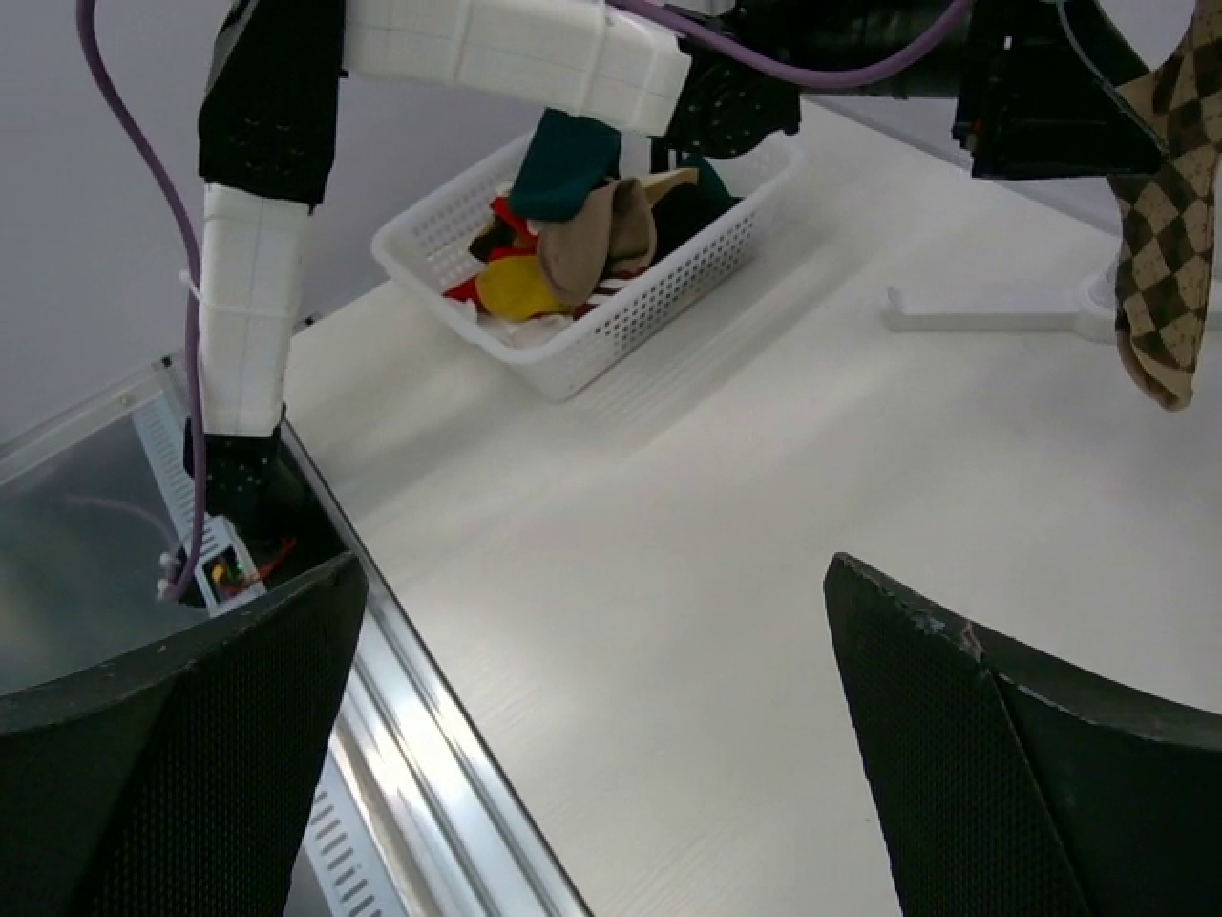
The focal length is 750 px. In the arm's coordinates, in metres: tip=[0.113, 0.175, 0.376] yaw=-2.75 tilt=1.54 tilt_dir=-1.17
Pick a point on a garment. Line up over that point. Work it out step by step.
Garment: at (1165, 272)
Spot straight below the gripper: (703, 880)
Error right in the picture ≈ 0.288 m
Error up in the picture ≈ 0.263 m
Picture right, in the arm's axes = (cos(yaw), sin(yaw)) = (cos(-2.75), sin(-2.75)) = (-0.924, -0.382)
Picture up, in the arm's axes = (-sin(yaw), cos(yaw)) = (0.382, -0.924)
Move = error right * picture right + error up * picture up = 0.288 * (-0.924, -0.382) + 0.263 * (0.382, -0.924) = (-0.166, -0.353) m
Goal = tip + move = (0.113, 0.175) + (-0.166, -0.353) = (-0.053, -0.178) m
Distance to move = sqrt((-0.166)^2 + (-0.353)^2) = 0.390 m
Lined up before the move (within 0.02 m)? 0.390 >= 0.02, so no
